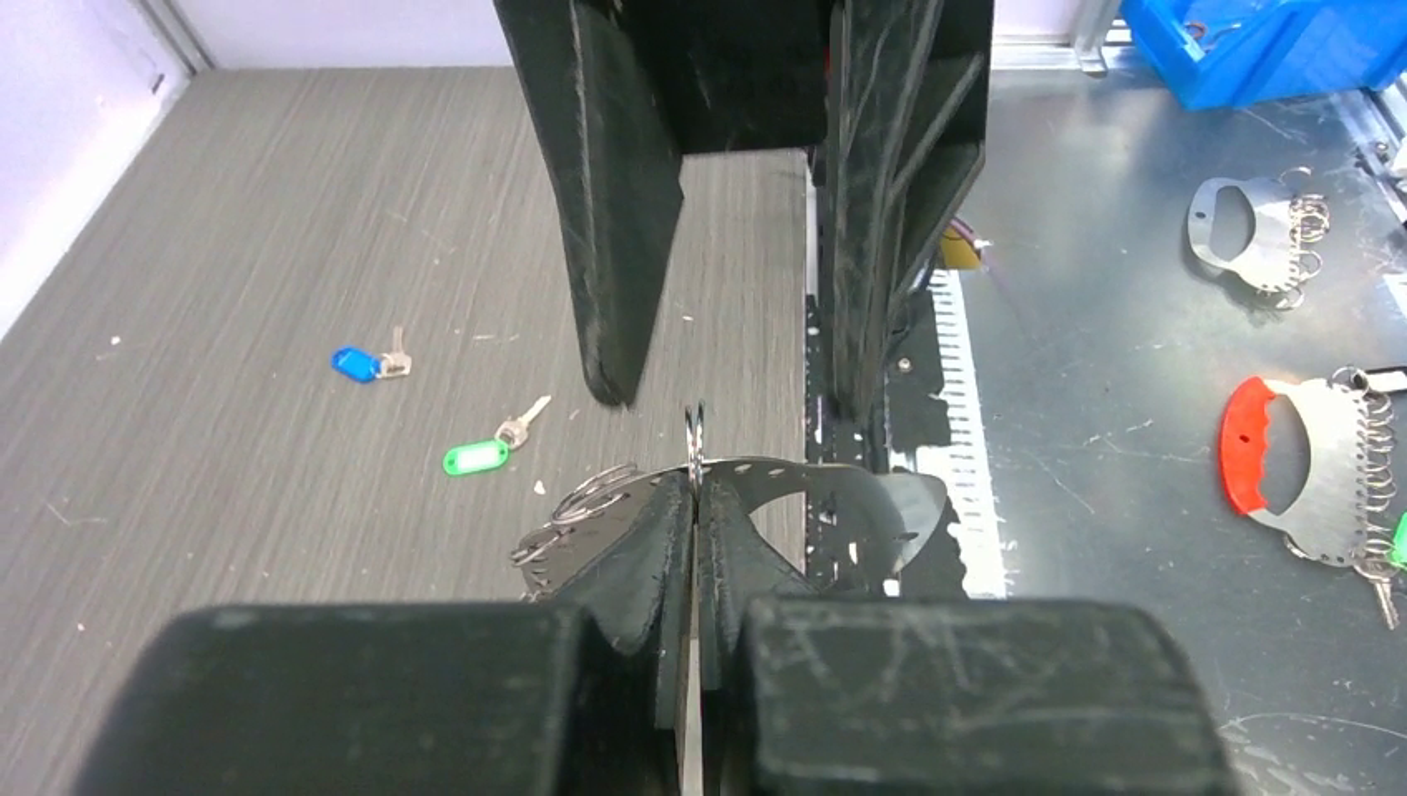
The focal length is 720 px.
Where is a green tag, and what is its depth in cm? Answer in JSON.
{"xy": [477, 456], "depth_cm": 53.2}
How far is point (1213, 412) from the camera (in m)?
0.518
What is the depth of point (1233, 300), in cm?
57.0
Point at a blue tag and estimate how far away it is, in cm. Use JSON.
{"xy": [354, 364], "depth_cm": 58.2}
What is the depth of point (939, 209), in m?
0.154
